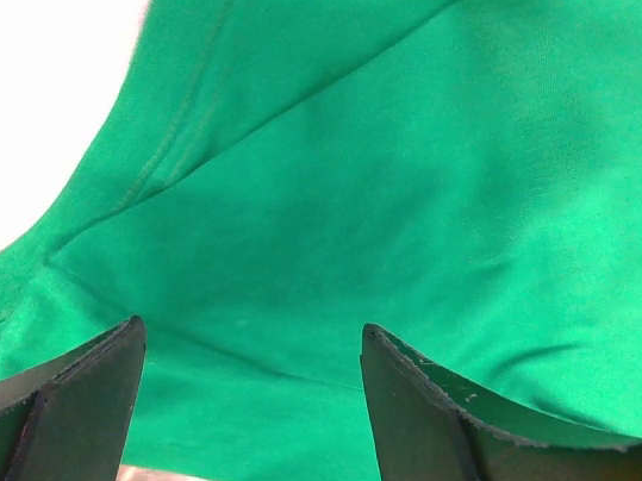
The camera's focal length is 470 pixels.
[request] How far forward until the jaws are level with the green cloth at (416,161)? [inches] Just the number.
[reply] 2
[request] so is the green cloth left of the tool tip or what
[reply] No
